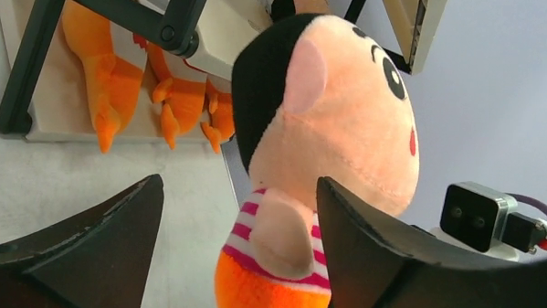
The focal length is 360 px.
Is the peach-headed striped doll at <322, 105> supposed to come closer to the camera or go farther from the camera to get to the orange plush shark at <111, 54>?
farther
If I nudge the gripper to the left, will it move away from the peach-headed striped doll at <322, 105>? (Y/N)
Y
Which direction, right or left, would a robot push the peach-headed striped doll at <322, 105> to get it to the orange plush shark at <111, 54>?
left
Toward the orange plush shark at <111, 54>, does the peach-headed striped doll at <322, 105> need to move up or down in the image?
up
